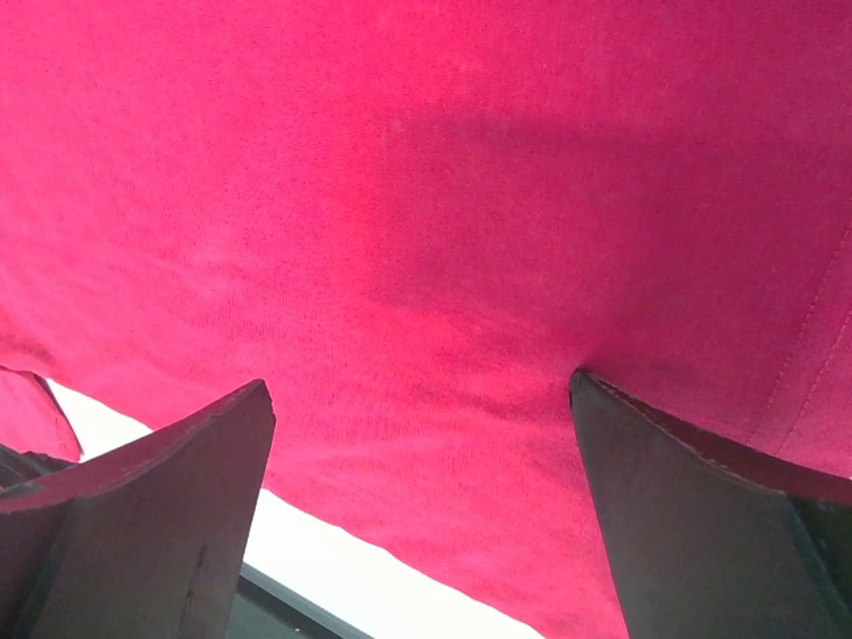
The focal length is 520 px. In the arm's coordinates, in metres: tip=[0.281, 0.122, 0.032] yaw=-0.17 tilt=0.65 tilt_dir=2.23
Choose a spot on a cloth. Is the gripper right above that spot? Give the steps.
Cloth: pixel (426, 200)
Going straight down, the gripper lands at: (451, 360)
Offset right in the image ~ -0.008 m
Offset up in the image ~ 0.049 m
Image right, in the arm's axes = (cos(yaw), sin(yaw)) = (cos(-0.17), sin(-0.17)) = (0.986, -0.169)
Image up, in the arm's axes = (-sin(yaw), cos(yaw)) = (0.169, 0.986)
Move = offset right * image right + offset up * image up = -0.008 * (0.986, -0.169) + 0.049 * (0.169, 0.986) = (0.000, 0.050) m
Goal = tip + move = (0.281, 0.122) + (0.000, 0.050) = (0.281, 0.172) m
Distance to move = sqrt(0.000**2 + 0.050**2) = 0.050 m
Lined up (within 0.02 m)? 0.050 >= 0.02, so no
